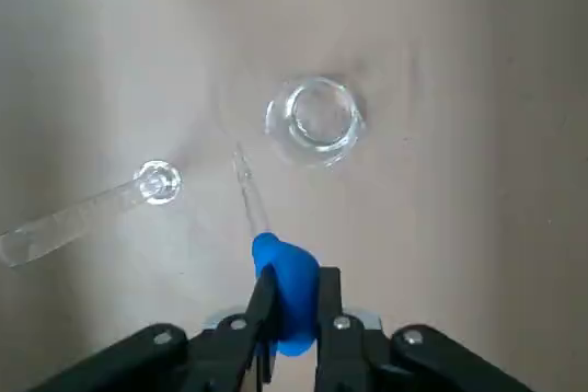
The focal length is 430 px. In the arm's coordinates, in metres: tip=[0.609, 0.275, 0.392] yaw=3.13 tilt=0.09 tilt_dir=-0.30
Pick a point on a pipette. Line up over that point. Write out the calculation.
Pipette: pixel (271, 240)
Where the gripper would land: (302, 287)
Error right in the picture: about -0.011 m
Error up in the picture: about 0.016 m
Picture right, in the arm's axes = (cos(yaw), sin(yaw)) = (cos(3.13), sin(3.13)) = (-1.000, 0.012)
Picture up, in the arm's axes = (-sin(yaw), cos(yaw)) = (-0.012, -1.000)
Move = error right * picture right + error up * picture up = -0.011 * (-1.000, 0.012) + 0.016 * (-0.012, -1.000) = (0.011, -0.016) m
Target = tip + move = (0.609, 0.275) + (0.011, -0.016) = (0.620, 0.259) m
Length of the move = sqrt(0.011^2 + (-0.016)^2) = 0.019 m
Lined up before moving (within 0.02 m)? 0.019 < 0.02, so yes
